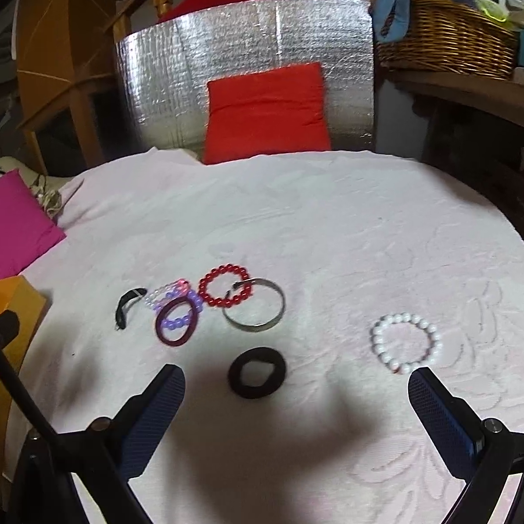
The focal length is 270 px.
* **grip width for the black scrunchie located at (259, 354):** 50 mm.
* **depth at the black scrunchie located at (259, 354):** 226 mm.
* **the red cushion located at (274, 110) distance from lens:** 728 mm.
